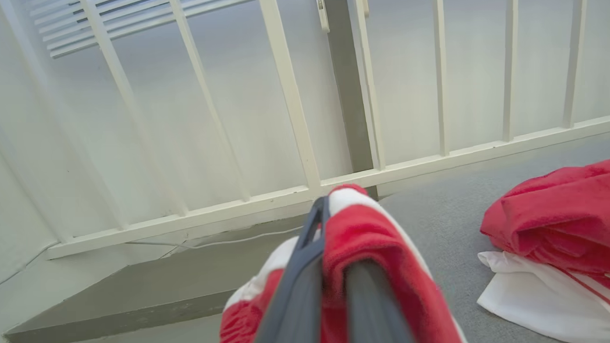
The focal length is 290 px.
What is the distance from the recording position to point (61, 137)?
0.86 metres

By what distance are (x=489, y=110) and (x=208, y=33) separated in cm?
90.2

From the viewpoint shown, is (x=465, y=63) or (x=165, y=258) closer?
(x=465, y=63)

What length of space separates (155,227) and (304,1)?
0.79 m

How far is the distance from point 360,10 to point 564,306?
2.205 ft

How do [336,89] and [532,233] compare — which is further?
[336,89]

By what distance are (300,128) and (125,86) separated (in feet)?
1.42

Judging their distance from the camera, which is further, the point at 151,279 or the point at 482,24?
the point at 151,279

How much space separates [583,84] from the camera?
30.10 inches

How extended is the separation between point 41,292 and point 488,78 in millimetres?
1506

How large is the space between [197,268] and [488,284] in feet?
2.75

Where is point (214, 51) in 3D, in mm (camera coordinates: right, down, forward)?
(-277, -369, 905)

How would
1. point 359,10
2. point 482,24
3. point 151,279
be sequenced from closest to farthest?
1. point 359,10
2. point 482,24
3. point 151,279

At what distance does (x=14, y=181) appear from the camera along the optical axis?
0.80m

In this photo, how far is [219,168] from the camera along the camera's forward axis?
103.7 centimetres

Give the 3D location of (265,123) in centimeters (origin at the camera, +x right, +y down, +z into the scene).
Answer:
(-13.3, -16.2, 98.3)

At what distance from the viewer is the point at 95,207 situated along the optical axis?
943 millimetres

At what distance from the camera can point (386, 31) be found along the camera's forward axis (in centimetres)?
83.4

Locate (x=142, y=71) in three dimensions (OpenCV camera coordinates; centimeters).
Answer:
(-50.2, -30.9, 91.7)

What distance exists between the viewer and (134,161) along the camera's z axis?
3.296ft

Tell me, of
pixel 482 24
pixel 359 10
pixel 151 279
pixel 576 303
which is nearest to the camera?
pixel 576 303

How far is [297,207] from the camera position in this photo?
1.03 m

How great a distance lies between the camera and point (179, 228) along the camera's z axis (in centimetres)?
84.1
